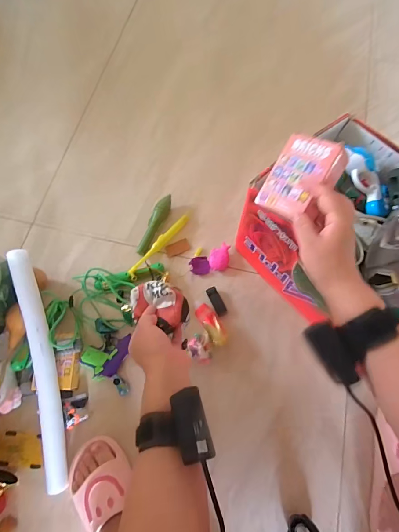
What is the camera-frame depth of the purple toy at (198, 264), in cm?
76.2
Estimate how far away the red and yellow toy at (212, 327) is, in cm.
71.2
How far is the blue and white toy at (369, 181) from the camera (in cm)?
58.4
